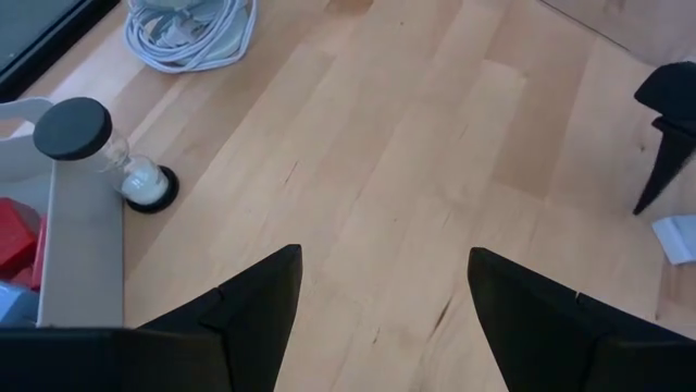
<question>Looking at this frame, how far are the fingertips from the red block @ (17, 216), in mm? Just the number.</question>
<answer>327</answer>
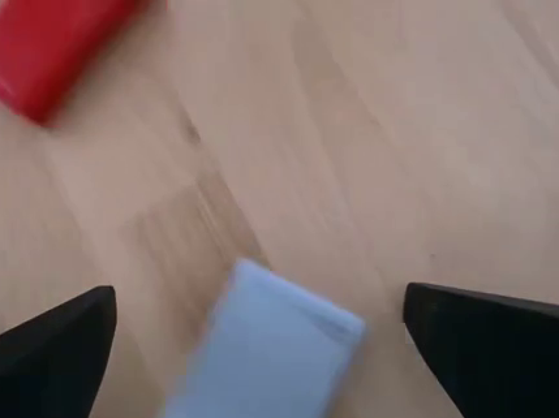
<question>Looking at this frame, how far are the fingertips from the red block @ (29, 51), in mm? Just the number.</question>
<answer>104</answer>
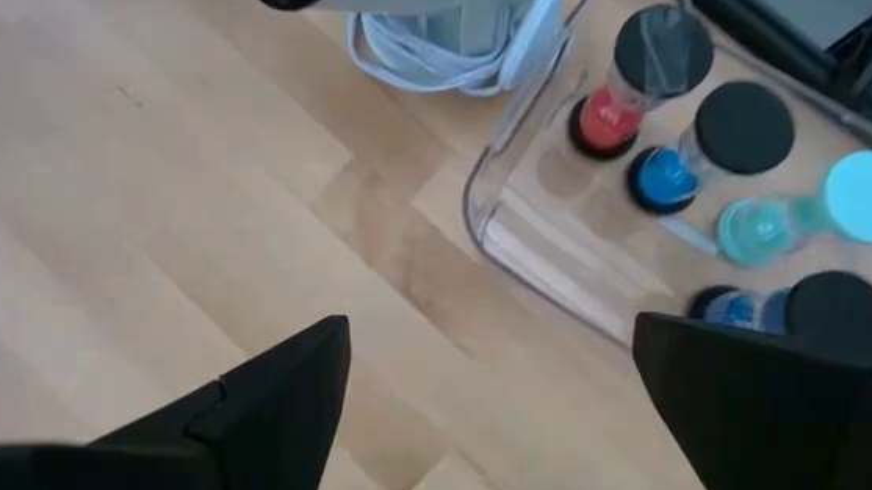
<question>Looking at this frame, how far are the fingertips from the small hourglass @ (864, 205), in mm? Just the number.</question>
<answer>229</answer>
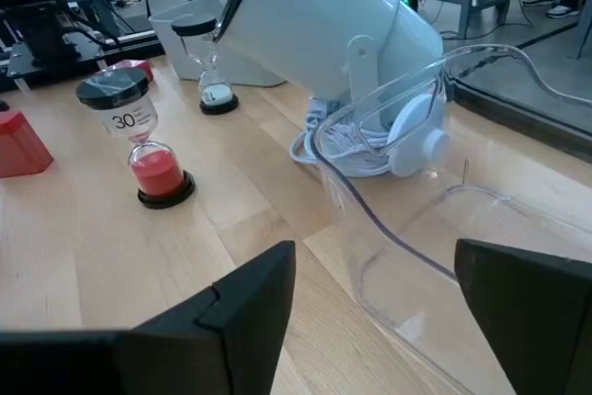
<question>Looking at this frame, how far are the fingertips from the red block @ (24, 158), in mm? Just the number.</question>
<answer>393</answer>
